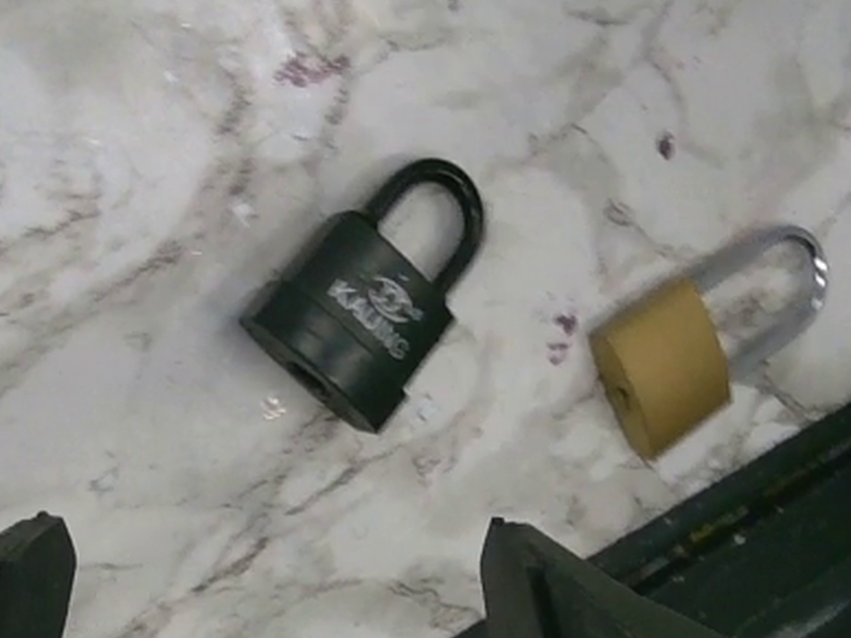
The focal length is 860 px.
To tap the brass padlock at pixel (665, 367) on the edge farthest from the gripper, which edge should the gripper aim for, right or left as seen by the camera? right
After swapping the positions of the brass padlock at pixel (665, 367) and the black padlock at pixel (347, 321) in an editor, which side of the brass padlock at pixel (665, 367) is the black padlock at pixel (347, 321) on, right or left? right
